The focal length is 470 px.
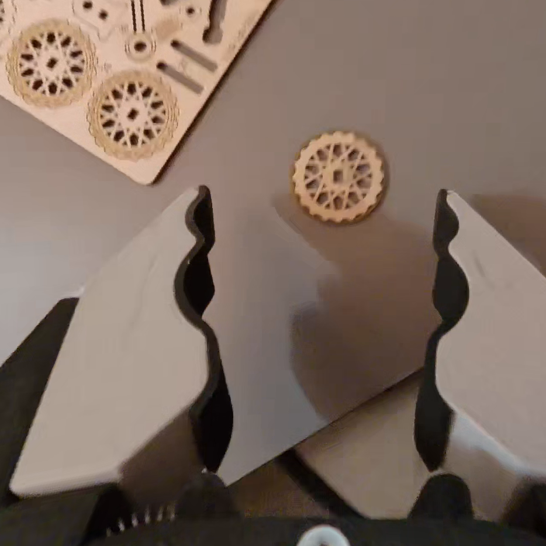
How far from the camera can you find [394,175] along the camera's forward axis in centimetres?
16.5

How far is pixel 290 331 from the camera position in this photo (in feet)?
0.57

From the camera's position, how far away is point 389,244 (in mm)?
166

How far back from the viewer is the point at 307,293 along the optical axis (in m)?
0.17

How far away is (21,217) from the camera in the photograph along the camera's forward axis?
7.46 inches

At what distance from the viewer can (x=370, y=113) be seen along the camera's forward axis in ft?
0.54

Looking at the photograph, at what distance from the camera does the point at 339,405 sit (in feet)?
0.56

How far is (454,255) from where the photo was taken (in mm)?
97

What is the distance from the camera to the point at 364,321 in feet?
0.55
